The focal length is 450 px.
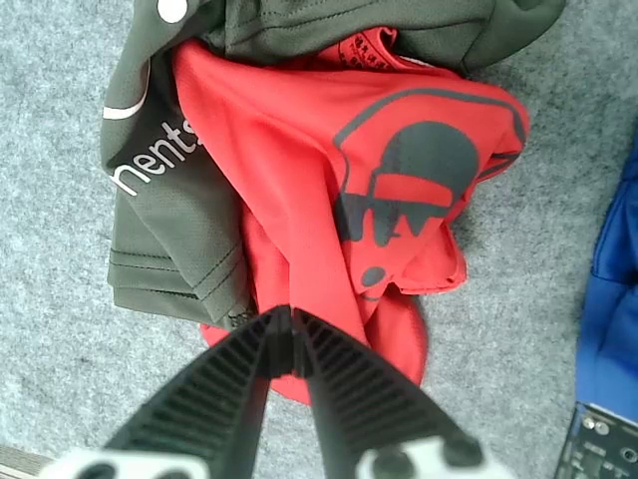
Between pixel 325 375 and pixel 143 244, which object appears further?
pixel 143 244

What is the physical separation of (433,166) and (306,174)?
0.050 meters

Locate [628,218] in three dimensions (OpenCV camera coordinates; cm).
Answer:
(14.3, -1.0, 20.8)

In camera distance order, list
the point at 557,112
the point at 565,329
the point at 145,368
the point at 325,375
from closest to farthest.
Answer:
the point at 325,375 → the point at 557,112 → the point at 565,329 → the point at 145,368

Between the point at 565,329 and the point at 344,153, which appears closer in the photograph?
the point at 344,153

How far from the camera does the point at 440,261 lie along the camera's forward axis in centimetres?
18.5

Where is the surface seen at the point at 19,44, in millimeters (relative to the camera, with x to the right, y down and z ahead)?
(-160, -105, 240)

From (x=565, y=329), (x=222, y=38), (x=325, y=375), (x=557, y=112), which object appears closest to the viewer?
(x=325, y=375)

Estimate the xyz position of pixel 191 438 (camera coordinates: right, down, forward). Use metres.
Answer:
(-0.023, 0.036, 0.082)

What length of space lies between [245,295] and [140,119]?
8.6 centimetres

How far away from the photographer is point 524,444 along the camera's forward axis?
245 mm

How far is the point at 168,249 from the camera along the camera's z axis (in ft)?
0.625

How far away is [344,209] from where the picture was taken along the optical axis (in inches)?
7.07

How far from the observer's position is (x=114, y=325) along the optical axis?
0.267 meters

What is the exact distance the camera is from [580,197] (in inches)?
8.56

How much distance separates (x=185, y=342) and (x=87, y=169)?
0.367ft

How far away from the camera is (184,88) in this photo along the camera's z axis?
0.190 metres

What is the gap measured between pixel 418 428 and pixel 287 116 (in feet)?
0.419

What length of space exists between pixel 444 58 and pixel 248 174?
0.099m

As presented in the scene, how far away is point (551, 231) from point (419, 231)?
0.312ft

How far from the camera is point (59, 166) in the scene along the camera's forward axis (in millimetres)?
251

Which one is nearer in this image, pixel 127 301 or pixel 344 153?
pixel 344 153

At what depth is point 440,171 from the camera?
163mm
